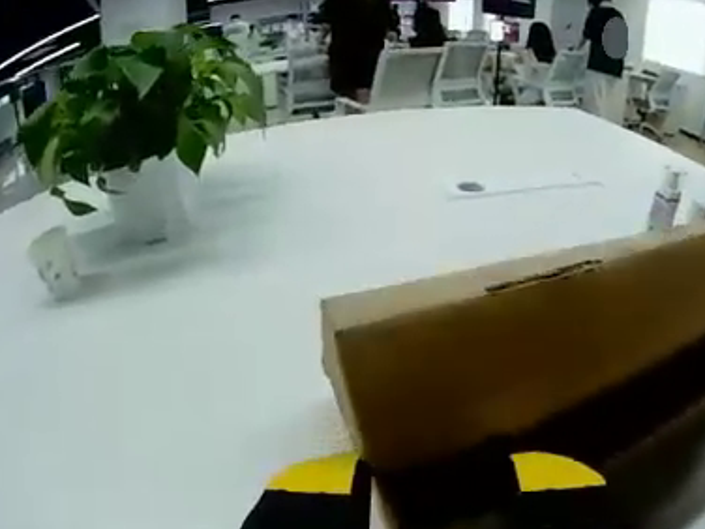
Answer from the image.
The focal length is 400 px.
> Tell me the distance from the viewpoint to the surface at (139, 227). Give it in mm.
523 mm.
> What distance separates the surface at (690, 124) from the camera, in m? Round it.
3.40 m.
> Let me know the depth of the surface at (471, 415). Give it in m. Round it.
0.10 m.
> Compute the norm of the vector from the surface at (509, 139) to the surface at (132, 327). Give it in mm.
787 mm.
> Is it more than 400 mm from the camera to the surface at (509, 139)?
Yep.
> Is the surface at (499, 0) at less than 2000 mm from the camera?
Nope.
